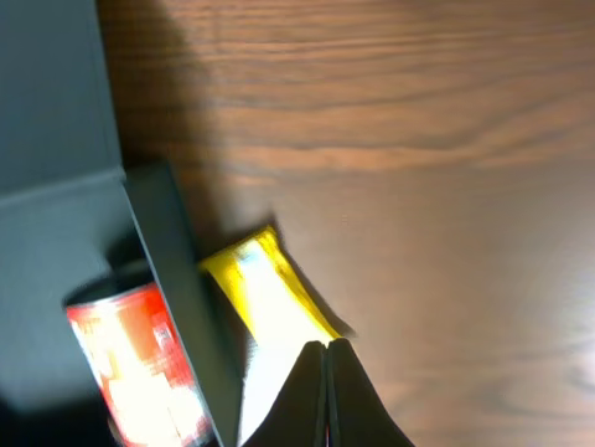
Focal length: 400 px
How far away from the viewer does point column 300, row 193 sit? ~27.9 centimetres
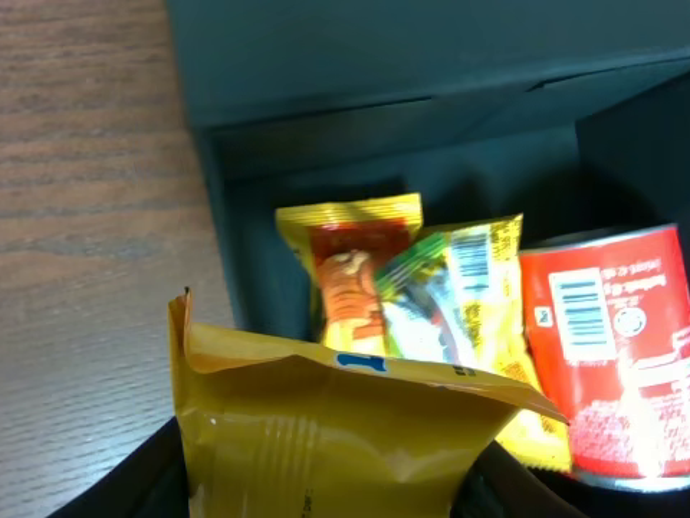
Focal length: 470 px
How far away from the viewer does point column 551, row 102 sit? ~19.5 centimetres
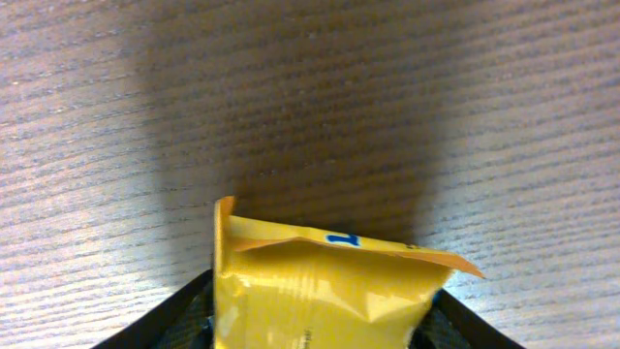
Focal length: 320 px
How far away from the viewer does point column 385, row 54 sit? ~7.2 centimetres
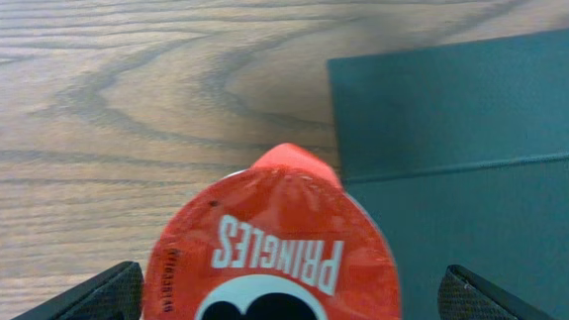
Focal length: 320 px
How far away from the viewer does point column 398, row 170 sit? ~19.0 centimetres
